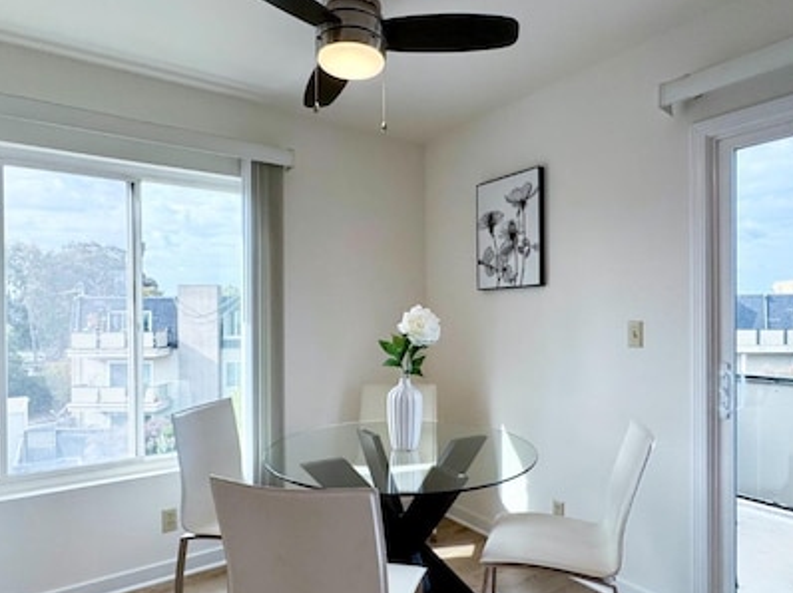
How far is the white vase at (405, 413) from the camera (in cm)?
218.2
